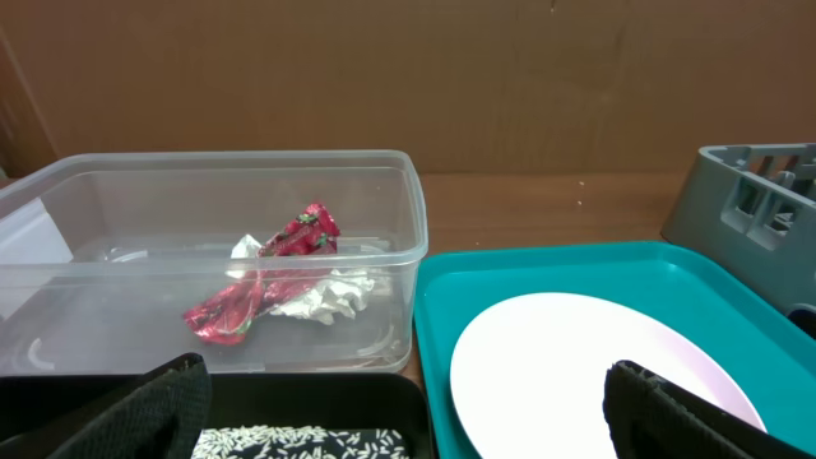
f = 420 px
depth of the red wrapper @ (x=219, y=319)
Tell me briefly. About 27.0 centimeters from the camera.
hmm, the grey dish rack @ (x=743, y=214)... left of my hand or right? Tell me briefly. right
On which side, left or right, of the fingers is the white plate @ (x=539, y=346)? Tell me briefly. Confirmed: right.
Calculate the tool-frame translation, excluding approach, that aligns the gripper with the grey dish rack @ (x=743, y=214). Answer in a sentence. You'd move 31.4 centimeters to the right and 8.4 centimeters down.
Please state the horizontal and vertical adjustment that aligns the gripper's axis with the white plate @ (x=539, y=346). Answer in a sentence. To center the white plate @ (x=539, y=346) on the tool axis, the gripper moves 9.8 centimeters to the right and 14.2 centimeters down.
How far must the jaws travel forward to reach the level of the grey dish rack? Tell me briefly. 28.2 centimeters.
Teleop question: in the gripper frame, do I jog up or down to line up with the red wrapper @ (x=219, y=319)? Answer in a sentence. To aim directly at the red wrapper @ (x=219, y=319), the end effector must shift, in its own frame, down.
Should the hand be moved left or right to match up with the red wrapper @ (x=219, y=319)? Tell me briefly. From what I can see, left.
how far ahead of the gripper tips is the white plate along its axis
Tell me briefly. The white plate: 16.9 centimeters.
